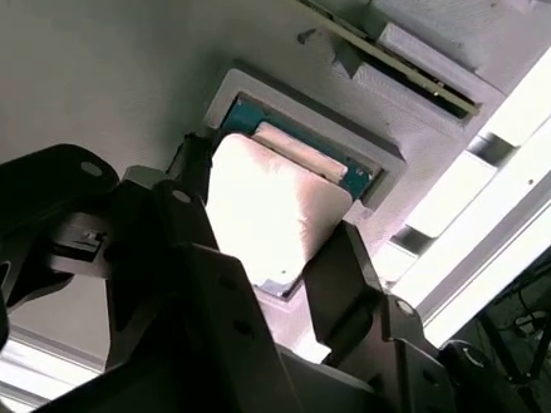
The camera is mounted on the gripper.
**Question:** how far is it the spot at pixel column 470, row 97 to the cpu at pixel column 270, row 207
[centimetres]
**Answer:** 6.0 cm

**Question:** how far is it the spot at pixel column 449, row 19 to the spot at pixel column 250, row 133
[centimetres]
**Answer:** 6.0 cm

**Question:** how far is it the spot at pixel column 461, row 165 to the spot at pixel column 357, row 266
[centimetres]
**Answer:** 5.5 cm

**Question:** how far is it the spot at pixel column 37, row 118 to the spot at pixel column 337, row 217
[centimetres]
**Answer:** 9.6 cm

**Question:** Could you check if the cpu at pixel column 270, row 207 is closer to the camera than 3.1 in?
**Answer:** nope

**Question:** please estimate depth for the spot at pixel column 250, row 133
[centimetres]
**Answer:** 13.9 cm

